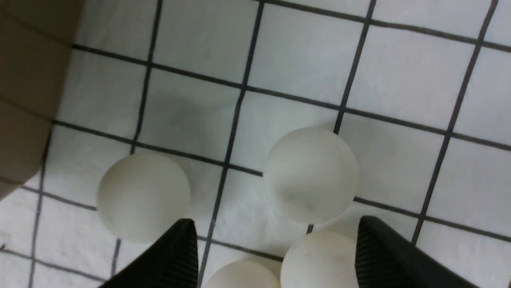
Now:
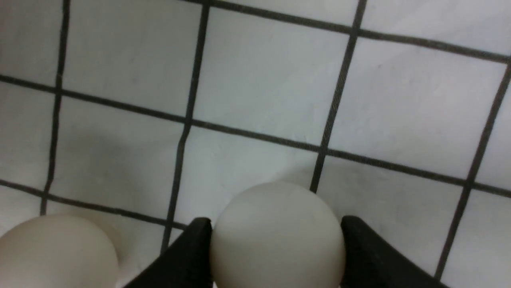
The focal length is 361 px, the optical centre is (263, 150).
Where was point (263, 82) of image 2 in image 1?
[300, 58]
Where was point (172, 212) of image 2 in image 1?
[229, 156]
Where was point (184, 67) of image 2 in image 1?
[242, 47]
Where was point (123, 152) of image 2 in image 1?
[195, 110]
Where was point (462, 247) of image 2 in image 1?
[444, 181]
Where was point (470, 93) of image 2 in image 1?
[450, 66]
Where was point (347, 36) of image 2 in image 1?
[362, 24]
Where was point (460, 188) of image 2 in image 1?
[442, 136]
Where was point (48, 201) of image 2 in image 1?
[136, 148]
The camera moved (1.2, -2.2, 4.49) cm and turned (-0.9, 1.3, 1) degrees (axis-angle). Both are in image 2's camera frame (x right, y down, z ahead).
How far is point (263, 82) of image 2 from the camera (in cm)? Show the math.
Match in image 1: (300, 58)
Lens distortion: small
With the camera's turn undone = (300, 58) rotated by (0.9, -1.3, -1) degrees = (290, 52)
Shift in y = 52 - 82 = -30 px
Pixels from centre = 52 - 150 = -98 px
Depth = (focal length * move down - pixels from centre * move ahead) / shift = (361 * (-2.2) - (-98) * 4.49) / (-30) = (-794.2 - (-440.02)) / (-30) = -354.18 / (-30) = 11.8 cm
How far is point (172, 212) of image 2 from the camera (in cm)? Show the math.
Match in image 1: (229, 156)
Lens distortion: small
With the camera's turn undone = (229, 156) rotated by (0.9, -1.3, -1) degrees = (221, 151)
Shift in y = 151 - 212 = -61 px
Pixels from centre = 151 - 150 = 1 px
Depth = (focal length * move down - pixels from centre * move ahead) / shift = (361 * (-2.2) - 1 * 4.49) / (-61) = (-794.2 - 4.49) / (-61) = -798.69 / (-61) = 13.1 cm
